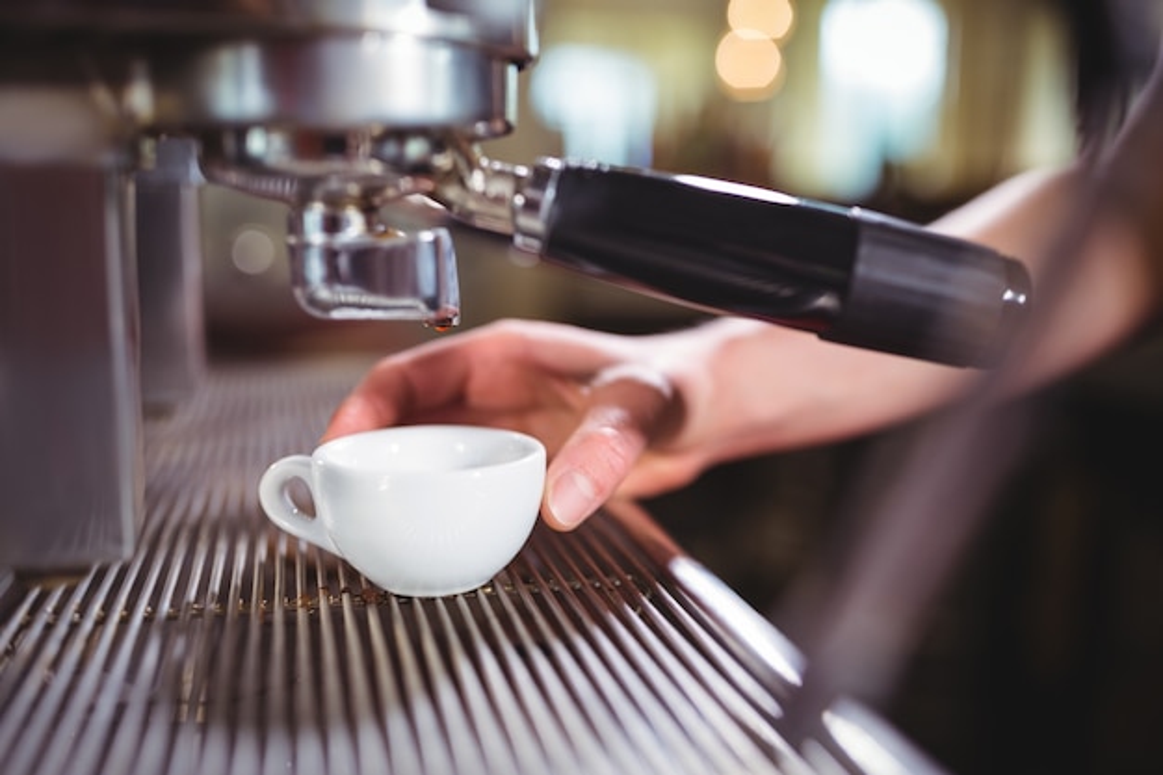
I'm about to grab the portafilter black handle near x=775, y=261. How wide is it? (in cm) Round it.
about 3 cm
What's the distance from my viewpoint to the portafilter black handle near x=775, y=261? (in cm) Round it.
about 49 cm
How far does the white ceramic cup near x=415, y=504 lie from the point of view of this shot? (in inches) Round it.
about 20 in
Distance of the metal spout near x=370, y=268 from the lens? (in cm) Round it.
about 48 cm
